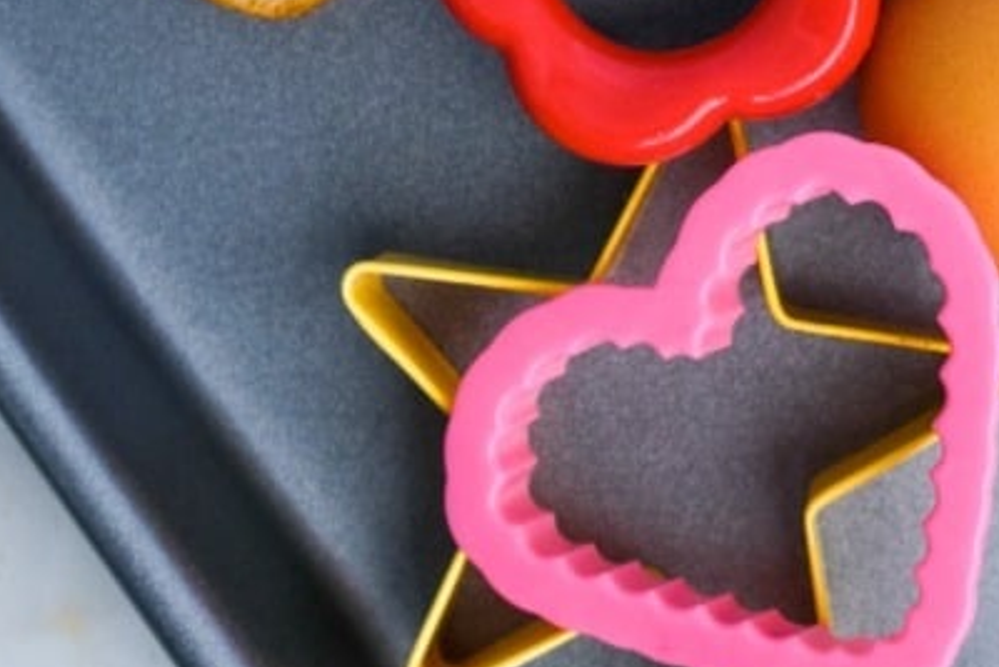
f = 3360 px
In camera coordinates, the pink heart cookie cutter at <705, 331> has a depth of 43.8 cm.
